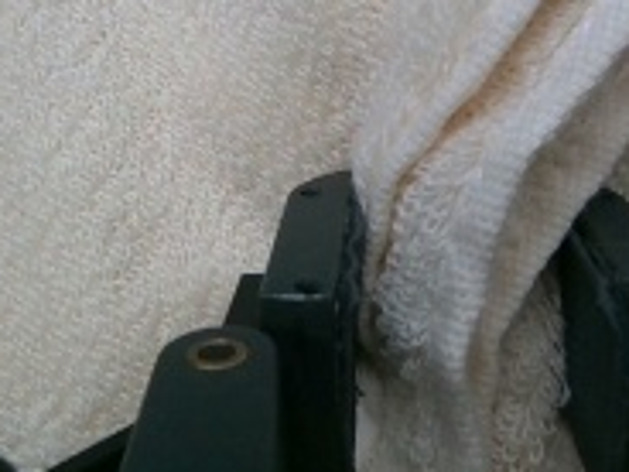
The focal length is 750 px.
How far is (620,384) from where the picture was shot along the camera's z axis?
74 mm

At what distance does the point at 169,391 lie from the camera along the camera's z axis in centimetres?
6.7

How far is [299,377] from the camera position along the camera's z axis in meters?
0.077

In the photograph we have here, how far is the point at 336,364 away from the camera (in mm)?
77
